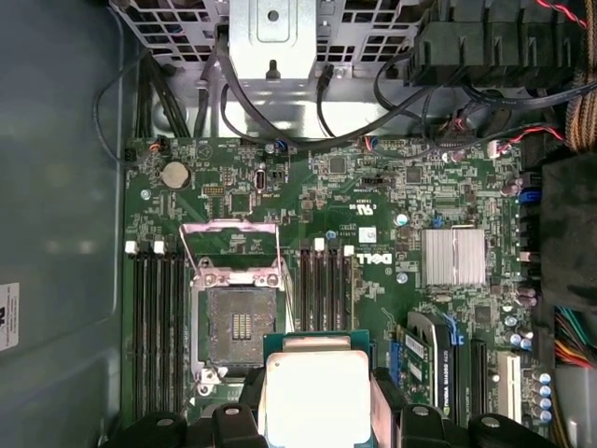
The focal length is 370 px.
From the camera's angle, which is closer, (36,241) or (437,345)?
(36,241)

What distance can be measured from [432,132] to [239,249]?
173 mm

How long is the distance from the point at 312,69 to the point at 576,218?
185 mm

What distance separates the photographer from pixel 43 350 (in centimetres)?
19.5

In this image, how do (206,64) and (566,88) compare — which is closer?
(566,88)

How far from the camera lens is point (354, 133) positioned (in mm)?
276

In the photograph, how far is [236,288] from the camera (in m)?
0.276

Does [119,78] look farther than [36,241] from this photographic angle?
Yes

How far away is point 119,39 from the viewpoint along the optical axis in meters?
0.278

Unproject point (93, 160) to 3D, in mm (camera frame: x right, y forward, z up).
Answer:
(-136, 245, 46)

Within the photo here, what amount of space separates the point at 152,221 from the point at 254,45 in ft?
0.497

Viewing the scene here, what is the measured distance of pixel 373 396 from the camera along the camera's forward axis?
145 mm

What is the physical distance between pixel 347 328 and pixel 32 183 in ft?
0.715

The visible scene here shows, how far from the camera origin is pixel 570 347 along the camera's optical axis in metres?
0.251

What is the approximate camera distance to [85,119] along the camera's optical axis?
23.4 cm

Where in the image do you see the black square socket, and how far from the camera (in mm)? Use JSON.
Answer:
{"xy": [238, 322], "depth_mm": 277}

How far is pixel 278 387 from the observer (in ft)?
0.493

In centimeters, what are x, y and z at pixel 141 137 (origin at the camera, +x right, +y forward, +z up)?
(-12.1, 28.5, 7.1)

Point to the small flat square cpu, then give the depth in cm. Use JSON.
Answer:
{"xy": [316, 397], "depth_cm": 15.0}
